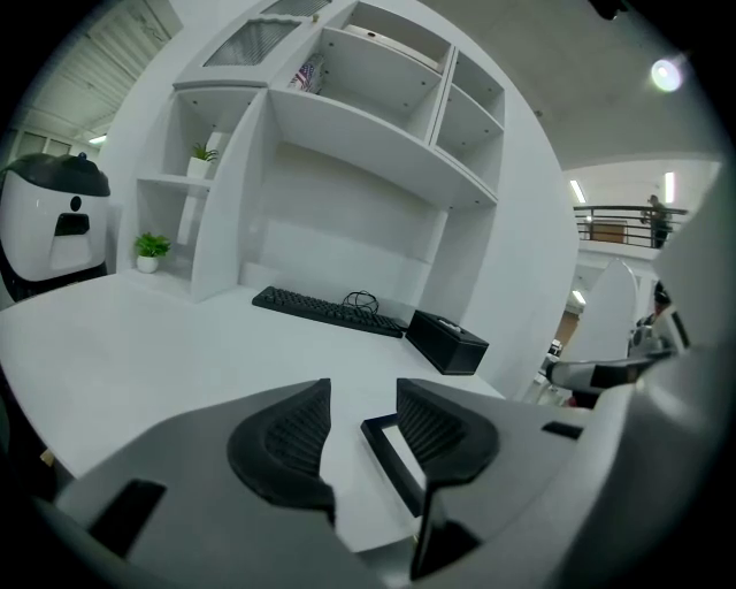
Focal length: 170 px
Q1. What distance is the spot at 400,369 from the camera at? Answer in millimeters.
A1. 339 millimeters.

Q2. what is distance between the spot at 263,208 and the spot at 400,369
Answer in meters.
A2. 0.663 meters.

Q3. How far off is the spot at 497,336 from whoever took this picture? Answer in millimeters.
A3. 545 millimeters.

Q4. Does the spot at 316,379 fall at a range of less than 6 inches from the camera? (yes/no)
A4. No.

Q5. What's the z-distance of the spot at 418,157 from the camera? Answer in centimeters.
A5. 38.4 centimeters.

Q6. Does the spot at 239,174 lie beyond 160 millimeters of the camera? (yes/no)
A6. Yes.

